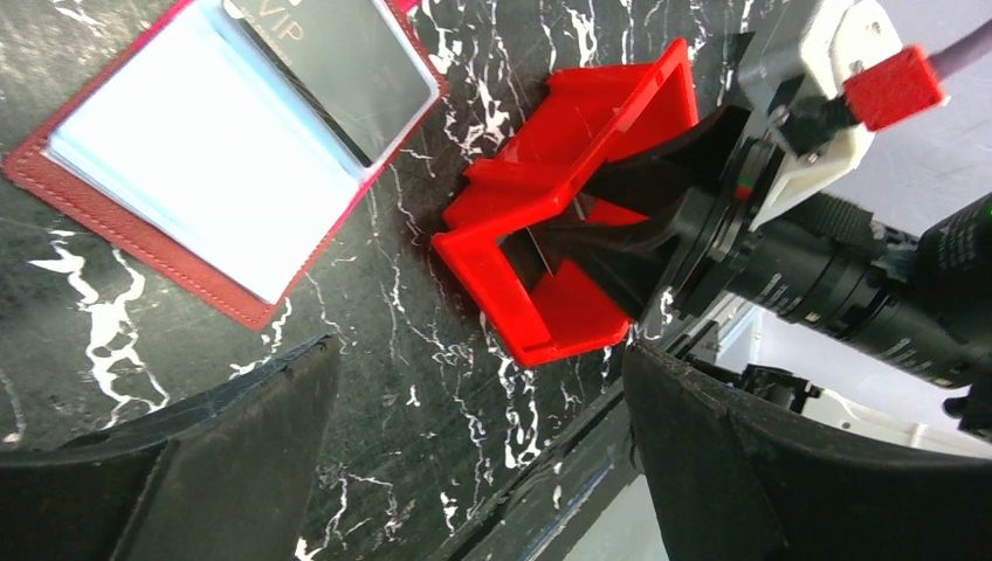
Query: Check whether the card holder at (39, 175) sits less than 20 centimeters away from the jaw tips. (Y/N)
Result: Y
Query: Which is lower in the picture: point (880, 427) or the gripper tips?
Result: point (880, 427)
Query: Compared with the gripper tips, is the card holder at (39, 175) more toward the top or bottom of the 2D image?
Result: top
